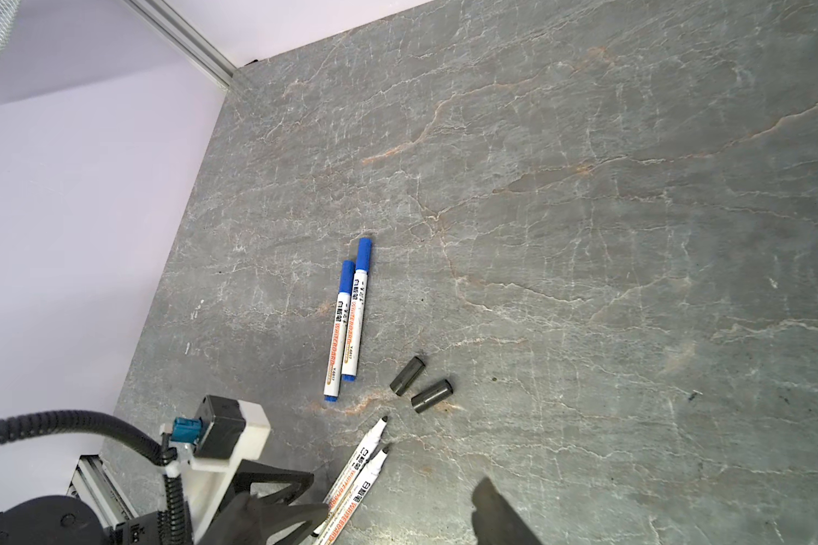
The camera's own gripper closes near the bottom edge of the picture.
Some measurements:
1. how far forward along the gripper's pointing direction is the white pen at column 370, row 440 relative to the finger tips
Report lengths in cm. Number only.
17.8
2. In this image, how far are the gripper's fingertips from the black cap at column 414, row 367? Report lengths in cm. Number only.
22.6
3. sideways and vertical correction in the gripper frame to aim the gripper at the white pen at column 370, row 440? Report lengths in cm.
0.5 right and 16.0 down
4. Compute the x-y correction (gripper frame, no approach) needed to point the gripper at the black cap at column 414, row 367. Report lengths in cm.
4.3 right and 10.1 down
